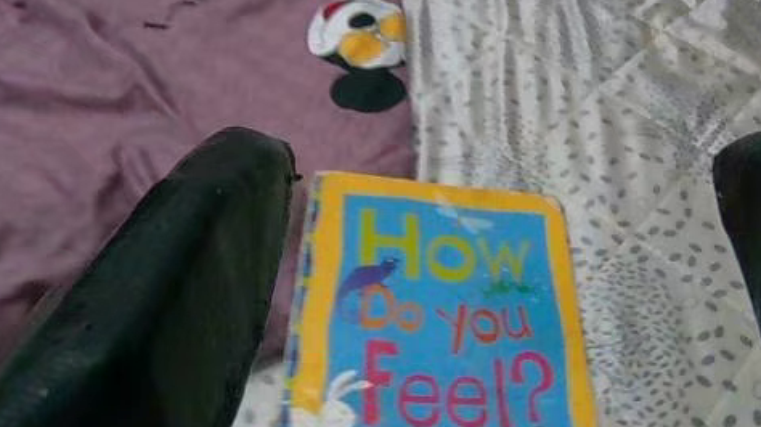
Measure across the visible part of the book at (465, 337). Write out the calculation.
Actual size ≈ 16.4 cm
Edge pixels: (289, 331), (581, 341)
Apparent size = √((581 − 289)² + (341 − 331)²) = 292 px
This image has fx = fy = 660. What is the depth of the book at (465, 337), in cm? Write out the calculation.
Depth = focal length × actual size / apparent size = 660 × 16.4 / 292 = 37.1 cm
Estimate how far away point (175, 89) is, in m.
0.49
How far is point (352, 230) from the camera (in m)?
0.40
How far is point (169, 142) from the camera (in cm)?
42.4
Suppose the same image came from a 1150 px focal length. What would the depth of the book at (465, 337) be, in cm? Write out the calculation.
Depth = focal length × actual size / apparent size = 1150 × 16.4 / 292 = 64.6 cm
